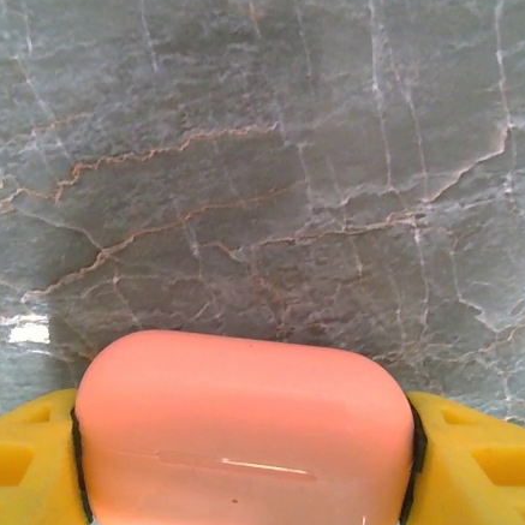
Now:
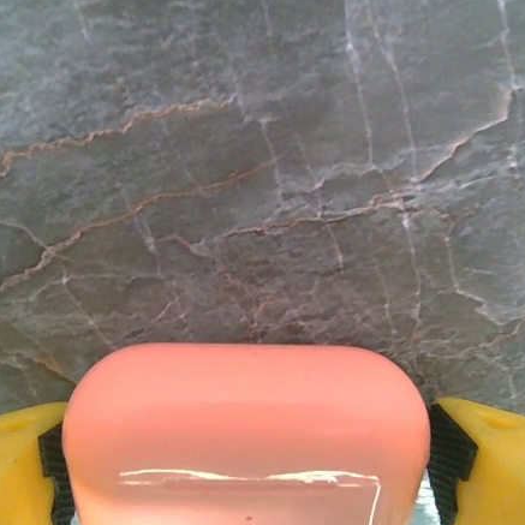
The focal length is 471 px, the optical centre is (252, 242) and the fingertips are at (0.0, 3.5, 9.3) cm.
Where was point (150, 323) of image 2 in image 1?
[188, 322]
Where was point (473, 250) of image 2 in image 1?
[474, 263]
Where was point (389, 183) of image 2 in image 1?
[404, 202]
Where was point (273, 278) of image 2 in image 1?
[300, 283]
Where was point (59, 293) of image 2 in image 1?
[109, 292]
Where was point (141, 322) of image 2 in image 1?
[180, 320]
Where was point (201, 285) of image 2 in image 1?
[236, 287]
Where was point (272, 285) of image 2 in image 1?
[299, 289]
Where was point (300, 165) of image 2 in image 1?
[330, 184]
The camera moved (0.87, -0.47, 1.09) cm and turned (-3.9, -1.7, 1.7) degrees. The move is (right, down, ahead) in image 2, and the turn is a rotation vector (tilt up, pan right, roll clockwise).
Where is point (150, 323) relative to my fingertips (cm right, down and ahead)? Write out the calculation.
Match in image 1: (188, 322)
Lens distortion: small
Corrected for the turn = (188, 322) rotated by (3.9, 1.7, -1.7) degrees = (205, 291)
Shift in x = 205 - 150 = 55 px
Pixels from centre = 205 - 252 = -47 px
Depth = (focal length * move right - pixels from centre * move ahead) / shift = (471 * 0.87 - (-47) * 1.09) / 55 = (409.77 - (-51.23)) / 55 = 461 / 55 = 8.4 cm
Right of the camera = (x - centre x) * depth / focal length = (150 - 252) * 8.4 / 471 = -1.8 cm
Down from the camera = (y - centre y) * depth / focal length = (323 - 242) * 8.4 / 471 = 1.4 cm
From the fingertips = (right, down, depth) - fingertips = (-1.8, 1.4, 8.4) - (0.0, 3.5, 9.3) = (-1.8, -2.1, -0.9) cm
Would closing now pinch that exact spot? no
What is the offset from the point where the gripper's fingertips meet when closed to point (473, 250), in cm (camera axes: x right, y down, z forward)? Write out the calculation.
Match in image 1: (474, 263)
Lens distortion: small
Corrected for the turn = (474, 263) rotated by (3.9, 1.7, -1.7) degrees = (491, 224)
Shift in y = 224 - 250 = -26 px
Pixels from centre = 224 - 242 = -18 px
Depth = (focal length * move down - pixels from centre * move ahead) / shift = (471 * (-0.47) - (-18) * 1.09) / (-26) = (-221.37 - (-19.62)) / (-26) = -201.75 / (-26) = 7.8 cm
Right of the camera = (x - centre x) * depth / focal length = (473 - 252) * 7.8 / 471 = 3.7 cm
Down from the camera = (y - centre y) * depth / focal length = (250 - 242) * 7.8 / 471 = 0.1 cm
From the fingertips = (right, down, depth) - fingertips = (3.7, 0.1, 7.8) - (0.0, 3.5, 9.3) = (3.7, -3.4, -1.5) cm
Would closing now pinch that exact spot? no
